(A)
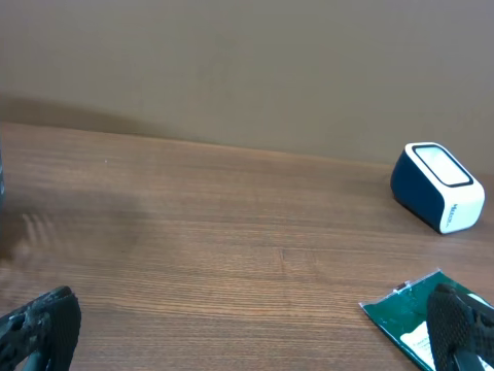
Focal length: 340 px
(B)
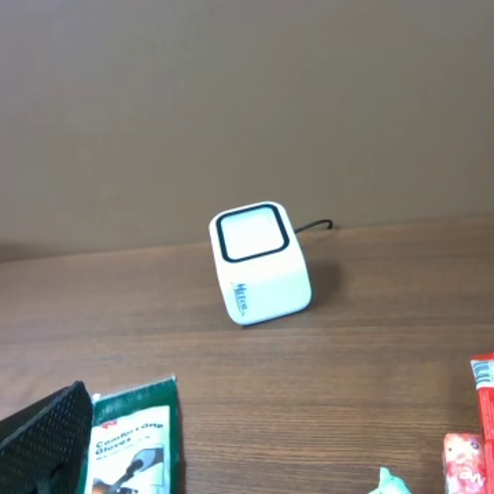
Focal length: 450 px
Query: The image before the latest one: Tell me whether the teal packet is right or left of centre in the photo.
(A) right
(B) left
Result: (A)
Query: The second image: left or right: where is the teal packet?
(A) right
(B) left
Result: (B)
